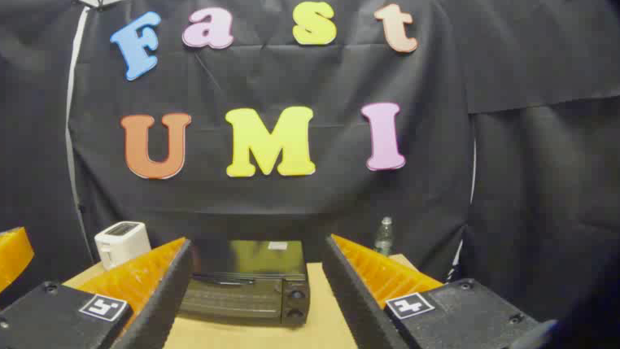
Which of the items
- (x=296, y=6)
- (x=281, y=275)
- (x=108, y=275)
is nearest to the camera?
(x=108, y=275)

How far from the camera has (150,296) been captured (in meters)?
0.080

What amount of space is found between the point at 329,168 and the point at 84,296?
1.000 metres

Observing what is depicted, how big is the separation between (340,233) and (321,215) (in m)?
0.123

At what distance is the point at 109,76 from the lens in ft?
2.596

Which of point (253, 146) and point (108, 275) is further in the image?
point (253, 146)

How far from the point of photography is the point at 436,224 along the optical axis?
3.579 feet

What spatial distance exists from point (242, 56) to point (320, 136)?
504mm

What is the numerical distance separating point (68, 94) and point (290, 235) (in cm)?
116.9

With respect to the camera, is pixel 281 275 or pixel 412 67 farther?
pixel 412 67

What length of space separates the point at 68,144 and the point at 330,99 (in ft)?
3.719

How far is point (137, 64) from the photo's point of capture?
81.7 centimetres

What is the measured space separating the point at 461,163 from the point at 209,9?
142.1 cm

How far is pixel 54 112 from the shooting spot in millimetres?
643

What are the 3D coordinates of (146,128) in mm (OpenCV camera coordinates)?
(-646, -195, 880)

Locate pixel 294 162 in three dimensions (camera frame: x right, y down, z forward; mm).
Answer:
(-59, -54, 1035)

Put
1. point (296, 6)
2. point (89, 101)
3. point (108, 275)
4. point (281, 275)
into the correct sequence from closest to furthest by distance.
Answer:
1. point (108, 275)
2. point (281, 275)
3. point (89, 101)
4. point (296, 6)

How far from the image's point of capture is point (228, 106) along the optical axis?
97.8cm

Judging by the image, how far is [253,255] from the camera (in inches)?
24.40

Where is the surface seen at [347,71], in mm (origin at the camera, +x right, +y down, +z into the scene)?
(176, -490, 1035)

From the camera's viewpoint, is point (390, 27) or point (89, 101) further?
point (390, 27)

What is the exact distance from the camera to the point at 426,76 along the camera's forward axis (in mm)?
1042

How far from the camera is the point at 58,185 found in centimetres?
67.8
